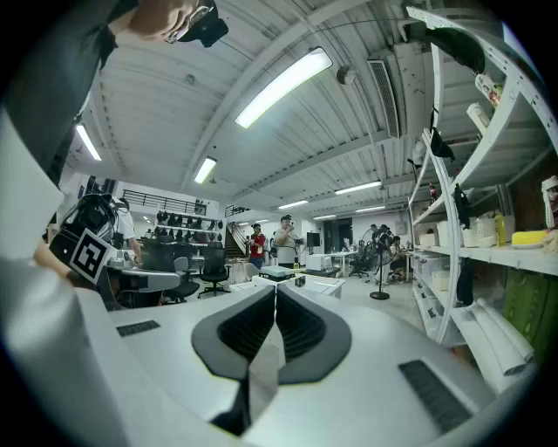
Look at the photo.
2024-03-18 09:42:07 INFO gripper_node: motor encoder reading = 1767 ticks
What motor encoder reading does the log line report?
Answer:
The log line reports a motor encoder reading of 1767 ticks.
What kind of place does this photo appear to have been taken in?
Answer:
It appears to be a large indoor workshop or lab-like office with desks and shelving.
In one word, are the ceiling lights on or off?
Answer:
On
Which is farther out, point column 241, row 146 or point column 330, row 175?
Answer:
point column 330, row 175
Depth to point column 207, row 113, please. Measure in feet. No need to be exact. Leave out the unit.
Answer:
5
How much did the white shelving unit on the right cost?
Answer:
The photo gives no way to tell what the shelving unit cost.
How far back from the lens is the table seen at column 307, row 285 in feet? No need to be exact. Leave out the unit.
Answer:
3
